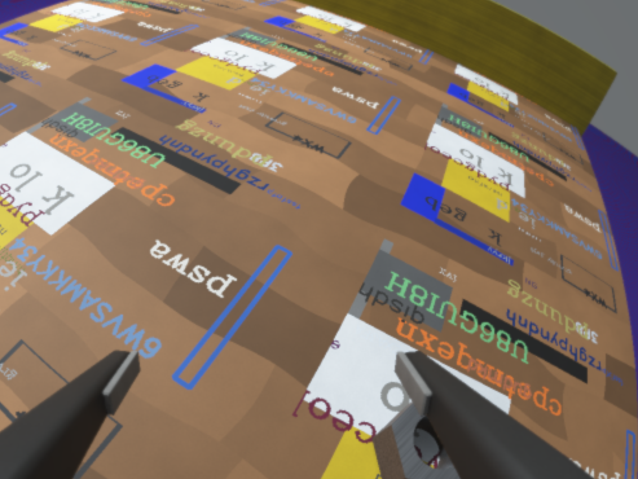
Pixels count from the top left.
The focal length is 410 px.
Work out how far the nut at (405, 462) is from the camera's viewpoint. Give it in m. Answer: Maybe 0.136 m.
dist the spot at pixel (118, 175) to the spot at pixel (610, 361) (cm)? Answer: Somewhere around 34.9 cm.
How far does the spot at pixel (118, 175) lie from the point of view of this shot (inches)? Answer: Around 8.9 in.
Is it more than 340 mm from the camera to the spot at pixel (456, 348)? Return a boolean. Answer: False
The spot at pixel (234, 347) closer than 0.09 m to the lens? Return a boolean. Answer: False
